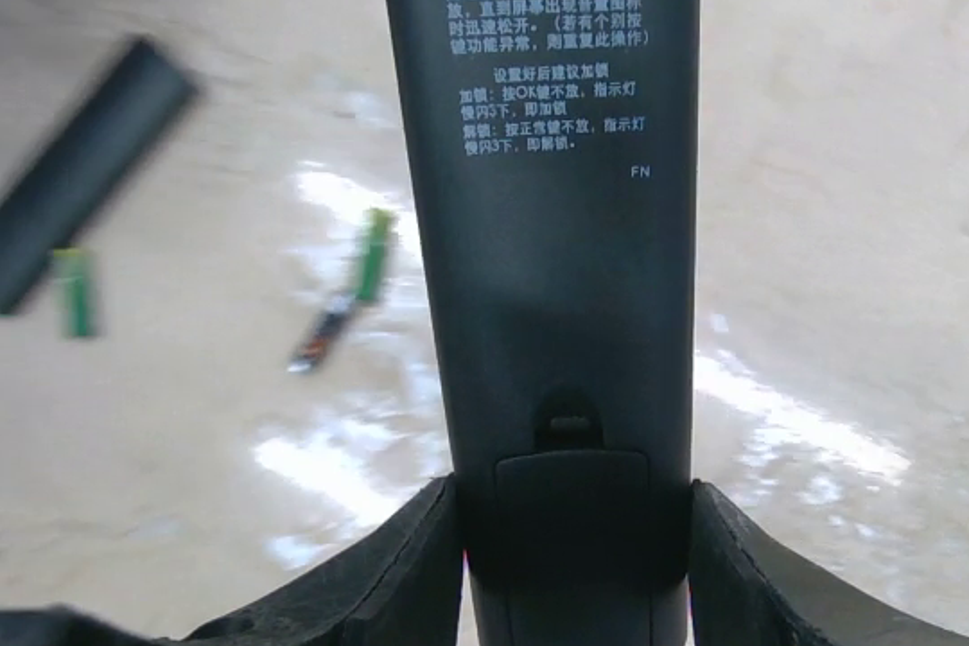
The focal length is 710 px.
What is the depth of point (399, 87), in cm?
10.5
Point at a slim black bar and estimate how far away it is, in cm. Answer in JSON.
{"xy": [142, 94], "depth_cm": 32.5}
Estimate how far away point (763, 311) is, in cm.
31.8
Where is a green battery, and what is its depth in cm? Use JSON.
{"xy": [74, 264], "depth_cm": 33.0}
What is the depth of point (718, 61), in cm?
31.9
